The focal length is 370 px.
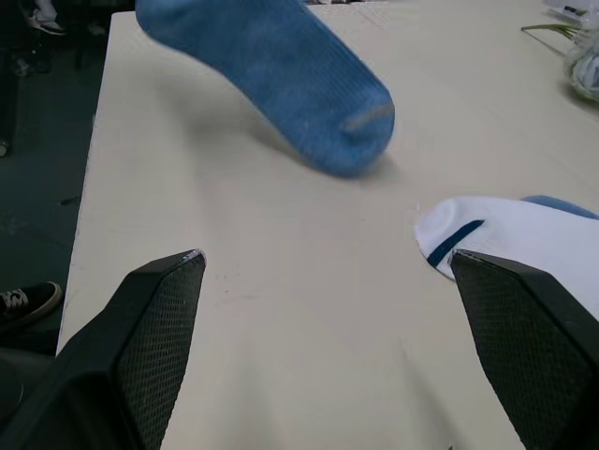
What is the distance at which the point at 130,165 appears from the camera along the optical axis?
269 millimetres

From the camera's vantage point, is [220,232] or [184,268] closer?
[184,268]

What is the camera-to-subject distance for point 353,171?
0.275 meters

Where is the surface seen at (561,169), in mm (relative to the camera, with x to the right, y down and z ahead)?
(223, -46, 304)

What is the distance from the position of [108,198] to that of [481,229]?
0.244 metres

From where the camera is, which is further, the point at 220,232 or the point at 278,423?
the point at 220,232

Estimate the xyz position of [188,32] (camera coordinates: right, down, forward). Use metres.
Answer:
(-0.073, -0.127, 0.241)

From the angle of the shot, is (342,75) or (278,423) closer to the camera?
(278,423)

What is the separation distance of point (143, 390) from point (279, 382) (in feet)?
0.370

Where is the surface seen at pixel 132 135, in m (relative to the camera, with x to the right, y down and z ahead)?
(-0.135, -0.071, 0.295)

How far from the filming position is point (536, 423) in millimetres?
68

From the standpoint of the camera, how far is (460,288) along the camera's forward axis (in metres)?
0.101

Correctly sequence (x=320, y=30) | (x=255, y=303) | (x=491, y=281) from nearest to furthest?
(x=491, y=281) → (x=255, y=303) → (x=320, y=30)

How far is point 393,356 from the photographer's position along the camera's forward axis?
0.590 ft

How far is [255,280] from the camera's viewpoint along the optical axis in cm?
20.5

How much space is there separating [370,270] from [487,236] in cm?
7.7

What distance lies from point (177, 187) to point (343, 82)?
0.136m

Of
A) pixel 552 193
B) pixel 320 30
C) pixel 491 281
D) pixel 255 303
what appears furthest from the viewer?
pixel 552 193

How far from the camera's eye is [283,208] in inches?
9.74

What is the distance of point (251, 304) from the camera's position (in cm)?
19.3

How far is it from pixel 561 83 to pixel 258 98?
1.262 feet

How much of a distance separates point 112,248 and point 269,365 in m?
0.118

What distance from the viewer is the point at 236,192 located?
10.06 inches
